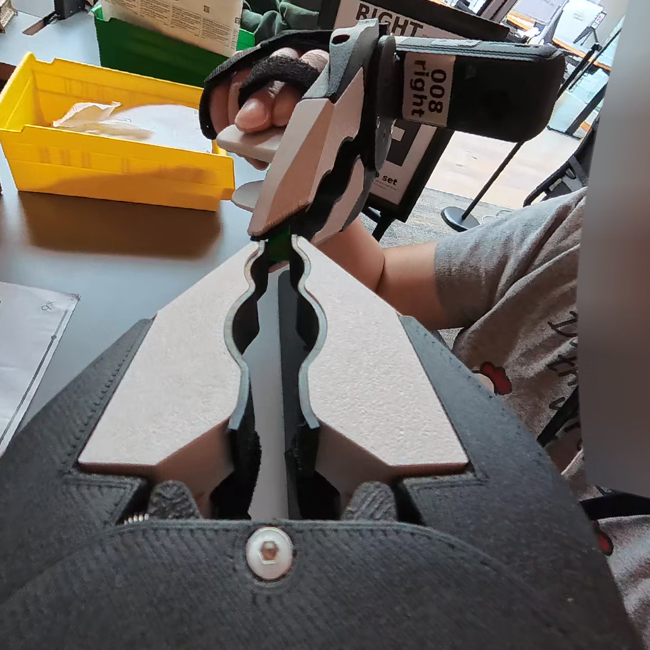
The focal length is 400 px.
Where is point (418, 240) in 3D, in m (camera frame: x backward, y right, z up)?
(-2.112, 0.483, 0.466)

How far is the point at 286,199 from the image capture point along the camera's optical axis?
14.0 centimetres

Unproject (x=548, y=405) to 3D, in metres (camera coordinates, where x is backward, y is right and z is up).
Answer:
(-0.373, 0.188, -0.063)

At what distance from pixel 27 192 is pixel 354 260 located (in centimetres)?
43.6

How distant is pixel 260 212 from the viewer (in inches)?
5.42

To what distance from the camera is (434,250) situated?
0.433 metres

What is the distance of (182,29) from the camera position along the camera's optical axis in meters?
0.642

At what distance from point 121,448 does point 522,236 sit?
40.8 cm

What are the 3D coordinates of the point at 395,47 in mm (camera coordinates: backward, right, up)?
(-204, 39, 153)

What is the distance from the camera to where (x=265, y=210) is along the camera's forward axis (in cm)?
13.7

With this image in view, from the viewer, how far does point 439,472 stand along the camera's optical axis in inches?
2.73

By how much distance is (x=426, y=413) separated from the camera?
77 mm

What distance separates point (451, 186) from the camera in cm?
271.3

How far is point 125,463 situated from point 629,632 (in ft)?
0.228

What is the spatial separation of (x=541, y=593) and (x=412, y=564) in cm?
1.7

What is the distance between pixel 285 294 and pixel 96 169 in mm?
294

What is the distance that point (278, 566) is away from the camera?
0.185 feet

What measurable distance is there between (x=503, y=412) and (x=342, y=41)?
169 mm
